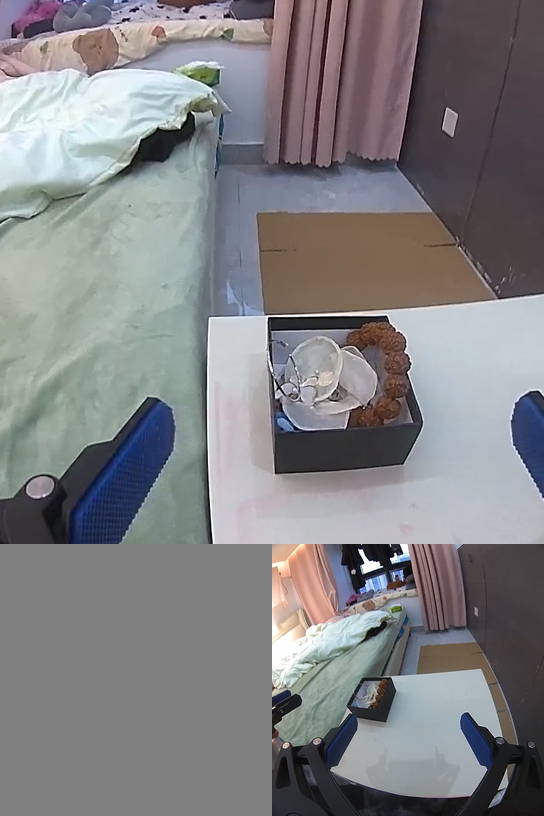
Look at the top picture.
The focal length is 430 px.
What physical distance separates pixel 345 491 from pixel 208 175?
2.137 ft

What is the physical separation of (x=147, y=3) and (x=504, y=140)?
6.765 ft

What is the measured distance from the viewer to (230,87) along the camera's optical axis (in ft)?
5.590

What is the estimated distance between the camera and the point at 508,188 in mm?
1085

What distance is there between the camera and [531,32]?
2.853ft

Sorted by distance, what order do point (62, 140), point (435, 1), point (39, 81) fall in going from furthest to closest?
point (435, 1) > point (39, 81) > point (62, 140)

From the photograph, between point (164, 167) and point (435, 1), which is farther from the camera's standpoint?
point (435, 1)

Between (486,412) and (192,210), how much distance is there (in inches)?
19.90

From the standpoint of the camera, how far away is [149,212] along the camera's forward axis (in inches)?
25.34

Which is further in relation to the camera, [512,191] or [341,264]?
[341,264]

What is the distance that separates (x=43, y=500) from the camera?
6.6cm

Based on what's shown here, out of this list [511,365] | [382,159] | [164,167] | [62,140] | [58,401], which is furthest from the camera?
[382,159]

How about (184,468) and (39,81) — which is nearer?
(184,468)

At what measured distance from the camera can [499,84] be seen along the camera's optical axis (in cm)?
106.9

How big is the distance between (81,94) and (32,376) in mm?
913

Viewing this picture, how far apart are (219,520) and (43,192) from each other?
593mm

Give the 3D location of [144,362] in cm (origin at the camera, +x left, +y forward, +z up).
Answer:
(12.6, 39.6, -8.6)

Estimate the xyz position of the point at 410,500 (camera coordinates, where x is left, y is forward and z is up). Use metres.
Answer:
(-0.100, 0.279, -0.176)

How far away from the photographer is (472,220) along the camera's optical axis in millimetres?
1296

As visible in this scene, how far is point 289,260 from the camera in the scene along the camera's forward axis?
1.318 m

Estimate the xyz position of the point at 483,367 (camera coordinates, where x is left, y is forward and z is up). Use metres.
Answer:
(-0.212, 0.385, -0.098)

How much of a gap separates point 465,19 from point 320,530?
1.557 meters

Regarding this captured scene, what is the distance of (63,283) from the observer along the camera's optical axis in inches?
19.20
